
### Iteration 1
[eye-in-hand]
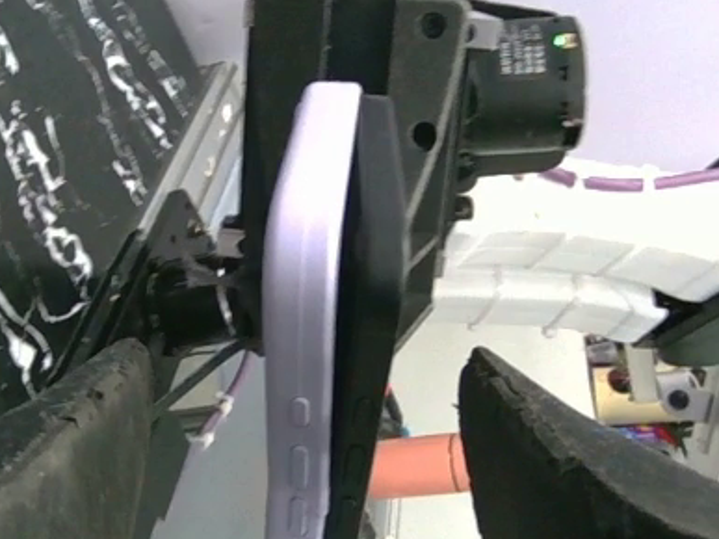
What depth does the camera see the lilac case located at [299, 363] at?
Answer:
14.3 cm
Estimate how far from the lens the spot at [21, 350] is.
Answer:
41.2 cm
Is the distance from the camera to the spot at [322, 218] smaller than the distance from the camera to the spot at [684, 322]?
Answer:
yes

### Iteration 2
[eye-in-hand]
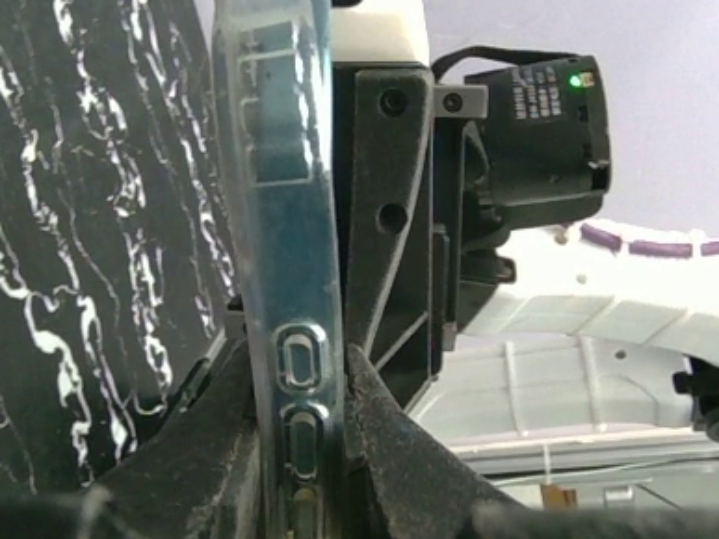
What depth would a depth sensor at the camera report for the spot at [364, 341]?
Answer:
21.7 cm
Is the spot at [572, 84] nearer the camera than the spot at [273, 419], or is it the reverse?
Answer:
the spot at [273, 419]
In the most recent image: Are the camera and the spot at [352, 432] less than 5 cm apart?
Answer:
no
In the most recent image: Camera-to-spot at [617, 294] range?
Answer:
40.0 cm
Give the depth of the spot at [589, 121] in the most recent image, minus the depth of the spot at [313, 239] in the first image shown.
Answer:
17.1 cm
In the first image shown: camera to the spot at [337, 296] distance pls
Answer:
14.6 cm
